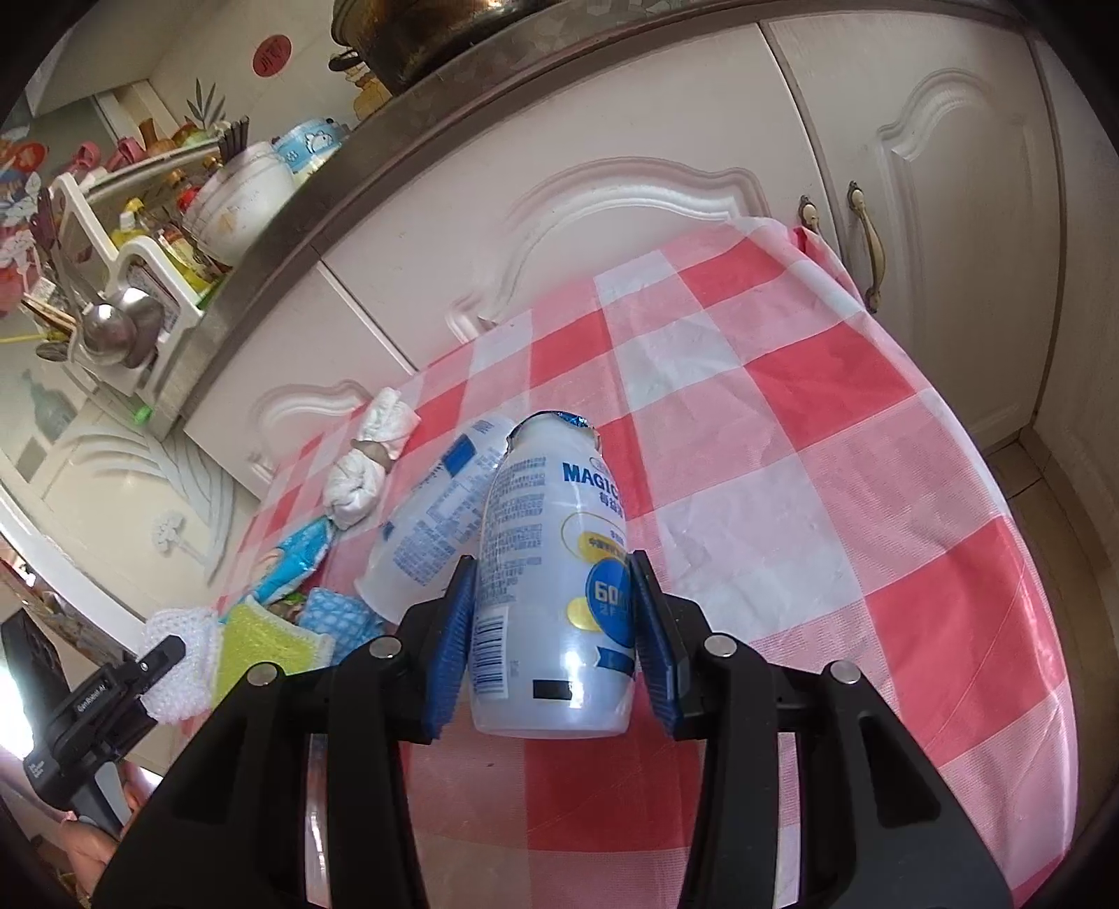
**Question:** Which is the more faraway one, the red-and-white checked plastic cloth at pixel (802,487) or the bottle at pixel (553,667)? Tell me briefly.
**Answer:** It would be the red-and-white checked plastic cloth.

